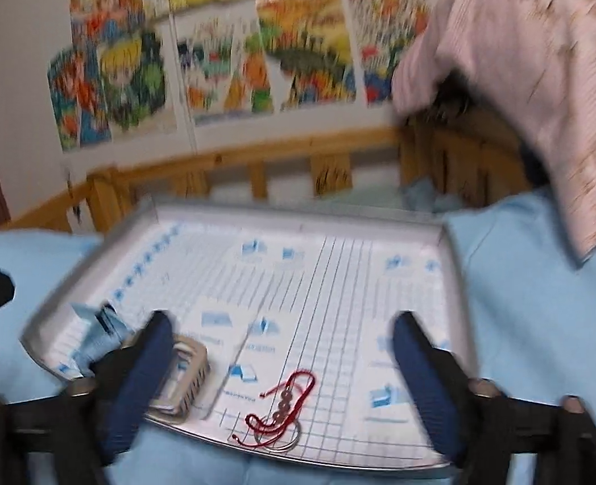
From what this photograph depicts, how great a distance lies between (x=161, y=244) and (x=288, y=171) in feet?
2.388

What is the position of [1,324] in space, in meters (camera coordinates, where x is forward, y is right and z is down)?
(0.257, -0.302, 0.090)

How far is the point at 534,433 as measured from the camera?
0.058 meters

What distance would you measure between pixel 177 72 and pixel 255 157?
0.377 m

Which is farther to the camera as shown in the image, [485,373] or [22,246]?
[22,246]

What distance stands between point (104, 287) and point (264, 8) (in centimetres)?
92.5

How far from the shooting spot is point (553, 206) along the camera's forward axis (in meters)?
0.298

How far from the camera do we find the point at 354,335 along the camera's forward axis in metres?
0.262

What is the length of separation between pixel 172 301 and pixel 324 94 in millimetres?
862

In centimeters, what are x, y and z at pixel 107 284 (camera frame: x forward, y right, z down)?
(32.1, -19.5, 4.6)

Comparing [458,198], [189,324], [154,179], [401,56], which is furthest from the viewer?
[154,179]

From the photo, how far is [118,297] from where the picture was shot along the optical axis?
12.08 inches

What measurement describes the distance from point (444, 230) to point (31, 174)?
58.66 inches

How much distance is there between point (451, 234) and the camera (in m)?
0.312

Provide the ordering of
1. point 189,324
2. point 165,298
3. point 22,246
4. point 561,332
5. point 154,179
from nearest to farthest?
point 561,332 < point 189,324 < point 165,298 < point 22,246 < point 154,179

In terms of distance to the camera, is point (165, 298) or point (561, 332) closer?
point (561, 332)

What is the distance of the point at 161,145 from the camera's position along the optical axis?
106.0cm

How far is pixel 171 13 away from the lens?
86.9 centimetres

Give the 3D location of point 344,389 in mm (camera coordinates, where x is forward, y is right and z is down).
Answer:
(225, 32, 101)

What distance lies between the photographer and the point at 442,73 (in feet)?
1.843

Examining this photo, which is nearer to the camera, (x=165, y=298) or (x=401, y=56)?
(x=165, y=298)

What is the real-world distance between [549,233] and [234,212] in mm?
340

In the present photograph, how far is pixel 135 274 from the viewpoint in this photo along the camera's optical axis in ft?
1.093
